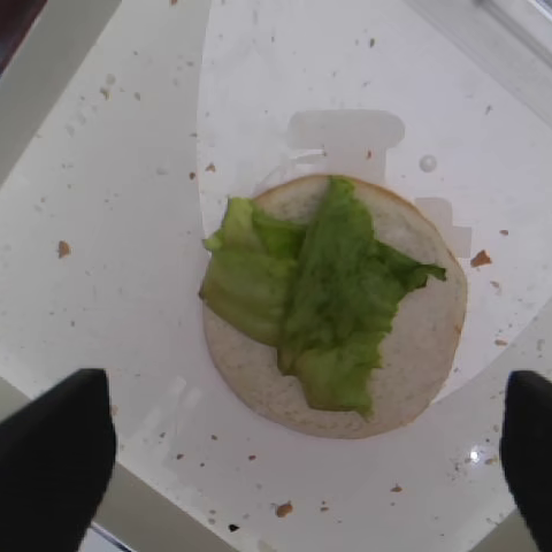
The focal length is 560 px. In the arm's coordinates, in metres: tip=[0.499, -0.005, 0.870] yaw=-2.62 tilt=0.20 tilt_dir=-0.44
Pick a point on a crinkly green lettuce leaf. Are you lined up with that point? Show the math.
Crinkly green lettuce leaf: at (312, 293)
Going straight down, the gripper lands at: (330, 313)
Gap right in the picture ~ -0.005 m
Gap up in the picture ~ 0.007 m
Picture right, in the arm's axes = (cos(yaw), sin(yaw)) = (cos(-2.62), sin(-2.62)) = (-0.867, -0.498)
Picture up, in the arm's axes = (-sin(yaw), cos(yaw)) = (0.498, -0.867)
Move = gap right * picture right + gap up * picture up = -0.005 * (-0.867, -0.498) + 0.007 * (0.498, -0.867) = (0.008, -0.004) m
Goal = tip + move = (0.499, -0.005) + (0.008, -0.004) = (0.507, -0.009) m
Distance to move = sqrt(0.008**2 + (-0.004)**2) = 0.009 m
Lined up (within 0.02 m)? 0.009 < 0.02, so yes
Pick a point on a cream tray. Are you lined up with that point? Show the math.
Cream tray: at (87, 207)
Going straight down, the gripper lands at: (330, 313)
Gap right in the picture ~ -0.092 m
Gap up in the picture ~ 0.031 m
Picture right, in the arm's axes = (cos(yaw), sin(yaw)) = (cos(-2.62), sin(-2.62)) = (-0.867, -0.498)
Picture up, in the arm's axes = (-sin(yaw), cos(yaw)) = (0.498, -0.867)
Move = gap right * picture right + gap up * picture up = -0.092 * (-0.867, -0.498) + 0.031 * (0.498, -0.867) = (0.095, 0.019) m
Goal = tip + move = (0.499, -0.005) + (0.095, 0.019) = (0.594, 0.014) m
Distance to move = sqrt(0.095**2 + 0.019**2) = 0.097 m
Lined up (within 0.02 m)? 0.097 >= 0.02, so no
